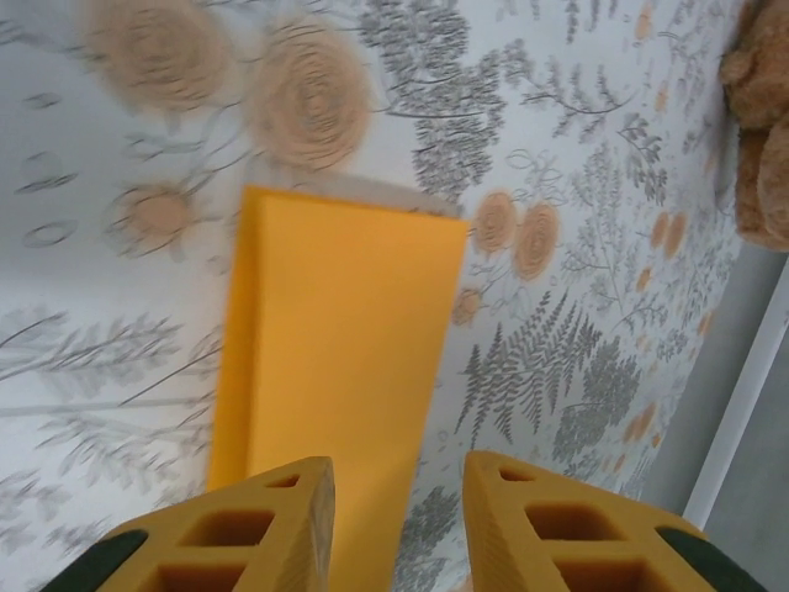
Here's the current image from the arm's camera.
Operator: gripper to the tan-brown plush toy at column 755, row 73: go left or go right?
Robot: right
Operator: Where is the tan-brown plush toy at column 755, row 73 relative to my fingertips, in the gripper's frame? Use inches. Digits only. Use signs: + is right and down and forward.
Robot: [10, -3, 12]
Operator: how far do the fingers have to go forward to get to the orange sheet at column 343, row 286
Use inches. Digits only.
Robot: 3
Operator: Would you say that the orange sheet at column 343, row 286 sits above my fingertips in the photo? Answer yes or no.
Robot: Yes
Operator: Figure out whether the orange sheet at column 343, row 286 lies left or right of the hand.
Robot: left
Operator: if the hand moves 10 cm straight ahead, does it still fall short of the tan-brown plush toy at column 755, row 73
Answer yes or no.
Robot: Yes
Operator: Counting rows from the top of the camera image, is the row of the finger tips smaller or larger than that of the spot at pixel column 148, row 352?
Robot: Larger
